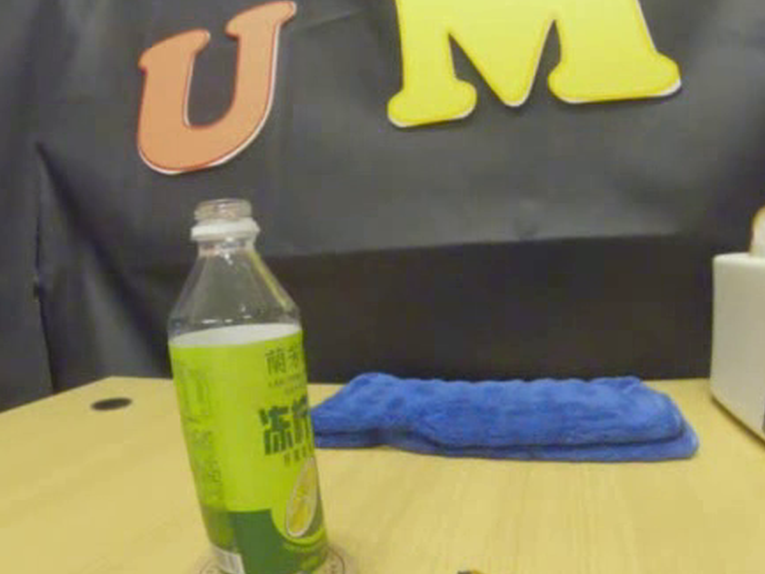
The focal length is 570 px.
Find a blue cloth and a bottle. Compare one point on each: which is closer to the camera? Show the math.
Blue cloth: at (555, 419), depth ≈ 43.8 cm
Bottle: at (232, 327), depth ≈ 22.0 cm
Comparison: 22.0 < 43.8
Closer: bottle
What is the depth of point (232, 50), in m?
0.769
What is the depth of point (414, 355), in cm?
67.5
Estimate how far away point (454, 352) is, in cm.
65.3
